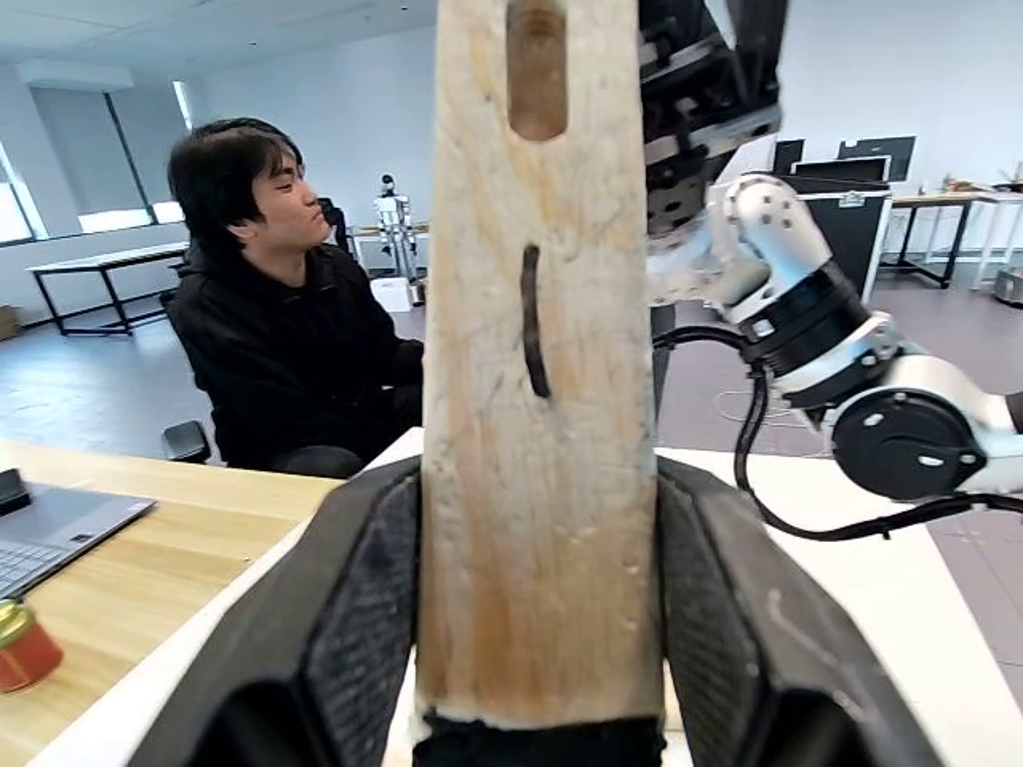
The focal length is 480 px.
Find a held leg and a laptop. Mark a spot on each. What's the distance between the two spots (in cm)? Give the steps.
Held leg: pixel (536, 238), depth ≈ 8.2 cm
Laptop: pixel (50, 537), depth ≈ 61.9 cm
Offset in the image plane ≈ 64.3 cm
Depth offset = 61.9 - 8.2 = 53.7 cm
Straight-line distance = √(offset in the image plane² + depth offset²) = √(64.3² + 53.7²) = 83.8 cm
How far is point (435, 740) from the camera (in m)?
0.08
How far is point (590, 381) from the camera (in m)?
0.08
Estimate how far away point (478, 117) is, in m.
0.08
